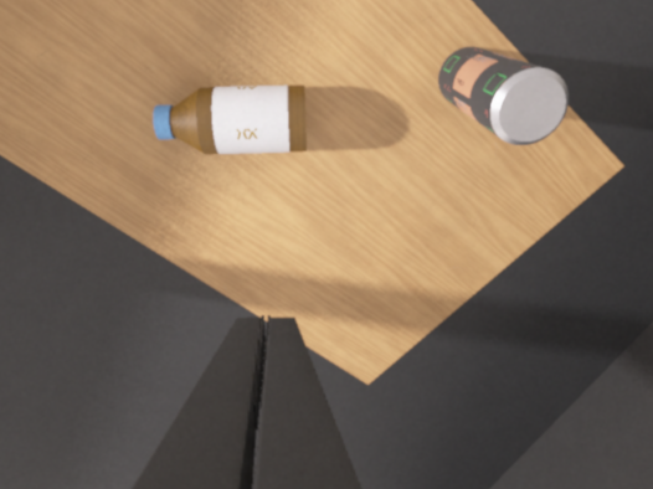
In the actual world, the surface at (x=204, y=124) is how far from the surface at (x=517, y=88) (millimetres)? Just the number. 238
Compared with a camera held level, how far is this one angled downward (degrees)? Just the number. 60
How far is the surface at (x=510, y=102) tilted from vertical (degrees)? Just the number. 90
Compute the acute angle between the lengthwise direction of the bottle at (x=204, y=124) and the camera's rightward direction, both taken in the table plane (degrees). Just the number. 0
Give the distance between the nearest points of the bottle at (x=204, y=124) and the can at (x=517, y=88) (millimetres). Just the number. 124
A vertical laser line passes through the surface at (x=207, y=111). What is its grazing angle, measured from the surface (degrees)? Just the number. 59
